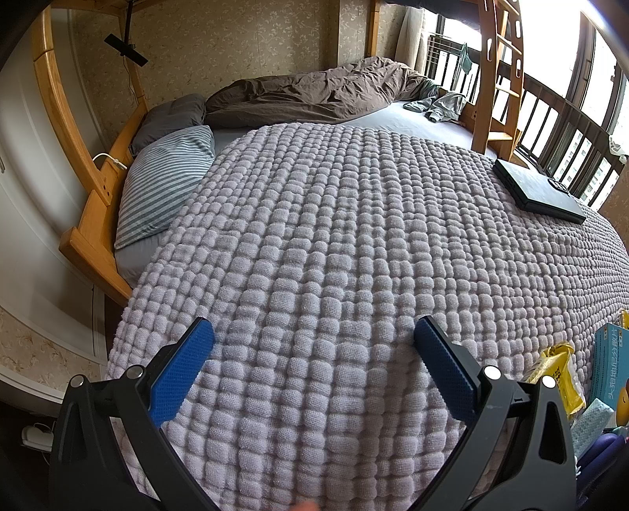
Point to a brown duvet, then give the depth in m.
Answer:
[315, 92], 1.240 m

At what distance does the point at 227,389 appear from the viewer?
3.59 inches

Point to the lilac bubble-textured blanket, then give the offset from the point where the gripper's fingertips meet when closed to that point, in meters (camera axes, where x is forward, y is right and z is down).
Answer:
(334, 244), offset (0.006, 0.013, -0.042)

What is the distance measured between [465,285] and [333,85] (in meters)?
1.650

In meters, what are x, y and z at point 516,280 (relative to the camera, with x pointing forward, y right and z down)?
(0.120, 0.141, 0.017)

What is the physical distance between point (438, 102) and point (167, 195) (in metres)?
1.653

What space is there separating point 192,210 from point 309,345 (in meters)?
0.123

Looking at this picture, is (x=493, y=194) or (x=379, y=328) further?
(x=493, y=194)

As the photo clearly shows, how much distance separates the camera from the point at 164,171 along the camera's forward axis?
661mm

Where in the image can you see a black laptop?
(539, 191)

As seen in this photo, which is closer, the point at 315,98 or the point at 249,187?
the point at 249,187

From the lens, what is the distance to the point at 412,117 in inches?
48.01

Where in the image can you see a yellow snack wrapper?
(558, 370)

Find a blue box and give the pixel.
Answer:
(611, 366)

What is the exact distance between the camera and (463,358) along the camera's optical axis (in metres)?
0.070

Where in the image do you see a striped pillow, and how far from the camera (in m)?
(165, 181), 0.638 m

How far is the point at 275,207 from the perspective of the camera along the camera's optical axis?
0.506 feet

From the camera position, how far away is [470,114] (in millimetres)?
1115

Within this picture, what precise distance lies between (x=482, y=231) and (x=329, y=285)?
0.406 ft

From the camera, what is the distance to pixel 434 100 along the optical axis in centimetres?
126.4

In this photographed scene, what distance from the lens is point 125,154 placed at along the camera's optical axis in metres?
0.827

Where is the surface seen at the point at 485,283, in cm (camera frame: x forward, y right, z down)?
(12.0, 10.7, 1.7)

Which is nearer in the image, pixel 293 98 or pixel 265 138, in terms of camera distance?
pixel 265 138
